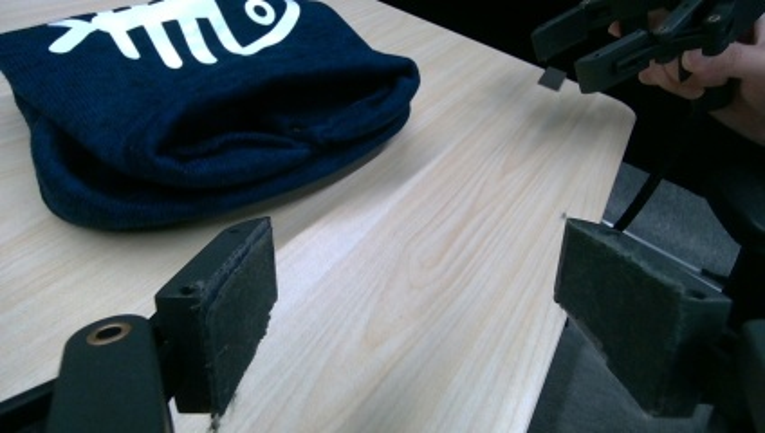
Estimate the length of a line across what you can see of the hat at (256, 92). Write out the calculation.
Actual size ≈ 19.4 cm
Endpoints: (31, 140), (411, 60)
Size in pixels = sqrt((411 - 31)^2 + (140 - 60)^2) = 388 px
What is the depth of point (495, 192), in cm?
25.3
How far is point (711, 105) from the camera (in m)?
0.28
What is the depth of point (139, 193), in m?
0.17
